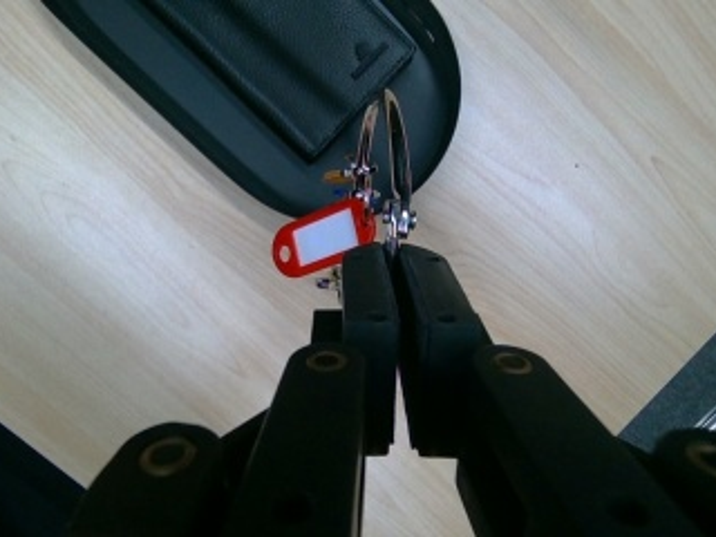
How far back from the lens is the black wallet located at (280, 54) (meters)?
0.301 meters

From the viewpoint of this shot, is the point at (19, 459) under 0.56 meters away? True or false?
true

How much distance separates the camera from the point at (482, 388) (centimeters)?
6.9 centimeters

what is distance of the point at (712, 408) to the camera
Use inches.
43.5 inches

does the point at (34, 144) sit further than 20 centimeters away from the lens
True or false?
true

